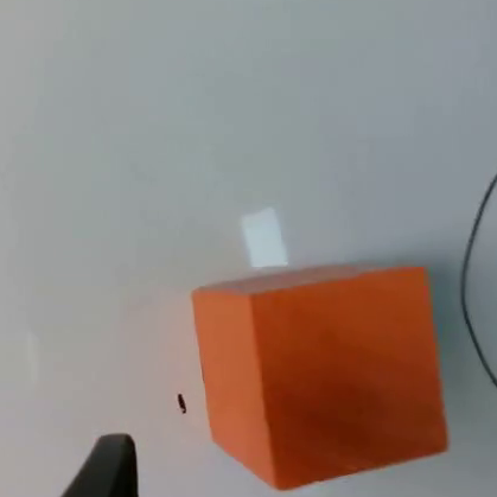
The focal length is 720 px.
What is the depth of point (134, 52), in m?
0.230
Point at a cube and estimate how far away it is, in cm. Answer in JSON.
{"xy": [323, 368], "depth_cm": 18.0}
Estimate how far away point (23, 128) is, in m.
0.219
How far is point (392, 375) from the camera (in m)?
0.185
